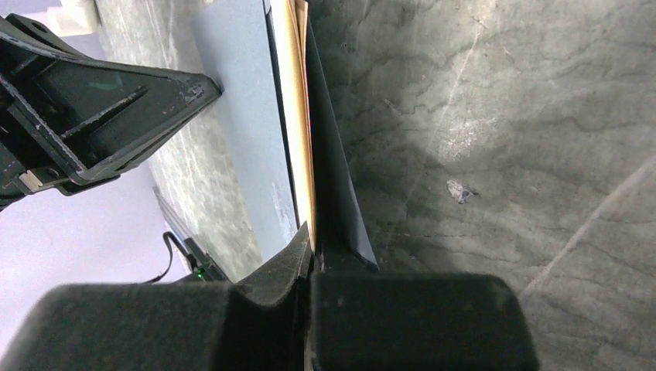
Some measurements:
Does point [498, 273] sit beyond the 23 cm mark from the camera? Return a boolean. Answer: False
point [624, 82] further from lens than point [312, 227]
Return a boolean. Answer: False
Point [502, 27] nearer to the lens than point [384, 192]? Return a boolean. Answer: True
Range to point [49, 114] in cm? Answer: Maybe 17.1 cm.
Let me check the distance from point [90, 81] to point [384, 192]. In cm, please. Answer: Around 16.9 cm, point to point.
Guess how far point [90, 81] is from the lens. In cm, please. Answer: Point [90, 81] sits about 17.7 cm away.
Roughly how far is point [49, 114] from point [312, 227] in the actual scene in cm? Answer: About 15.8 cm, straight-line.
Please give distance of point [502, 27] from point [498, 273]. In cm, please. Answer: roughly 6.2 cm
